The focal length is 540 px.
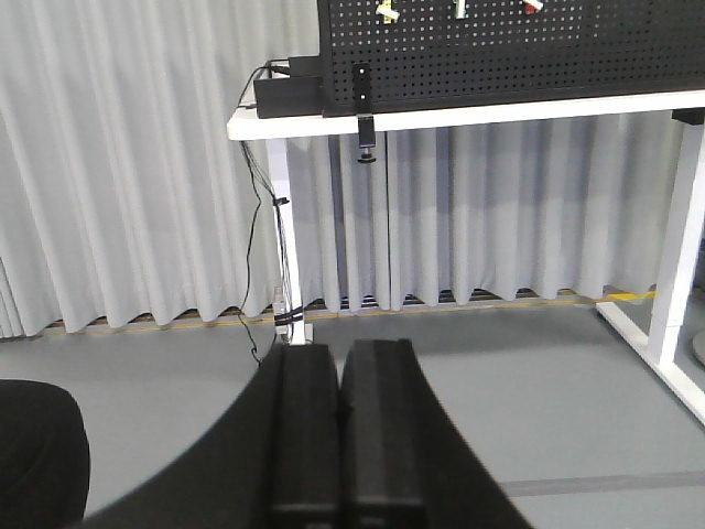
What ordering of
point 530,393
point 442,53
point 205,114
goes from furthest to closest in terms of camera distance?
point 205,114 > point 530,393 > point 442,53

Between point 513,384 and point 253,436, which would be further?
point 513,384

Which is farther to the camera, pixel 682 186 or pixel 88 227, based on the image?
pixel 88 227

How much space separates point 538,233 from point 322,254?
76.1 centimetres

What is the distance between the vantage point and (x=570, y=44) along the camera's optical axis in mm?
999

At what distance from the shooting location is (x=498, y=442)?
1.39 metres

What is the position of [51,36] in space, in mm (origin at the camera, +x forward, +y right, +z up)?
(1620, -854, 604)

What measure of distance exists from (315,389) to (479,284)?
2.00 m

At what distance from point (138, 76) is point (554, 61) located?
1.25 m

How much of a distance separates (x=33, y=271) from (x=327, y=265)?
101.7 cm

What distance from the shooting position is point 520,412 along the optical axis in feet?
4.86

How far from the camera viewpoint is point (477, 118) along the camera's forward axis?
40.10 inches

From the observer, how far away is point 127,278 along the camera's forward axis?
1956 millimetres

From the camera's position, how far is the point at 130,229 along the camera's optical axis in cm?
187.4

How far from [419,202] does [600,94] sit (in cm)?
83.9

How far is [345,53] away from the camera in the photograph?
98.7 cm

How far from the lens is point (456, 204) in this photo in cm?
183.1

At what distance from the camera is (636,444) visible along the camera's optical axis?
1.36 metres

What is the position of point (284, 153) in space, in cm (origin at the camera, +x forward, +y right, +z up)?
(128.7, -13.1, 20.6)

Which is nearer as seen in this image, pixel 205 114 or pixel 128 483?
pixel 128 483

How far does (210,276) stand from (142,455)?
670 mm

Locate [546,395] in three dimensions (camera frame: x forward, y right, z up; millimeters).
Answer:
(1541, 581, -434)

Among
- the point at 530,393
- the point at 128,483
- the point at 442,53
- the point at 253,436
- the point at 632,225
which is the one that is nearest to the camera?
the point at 253,436
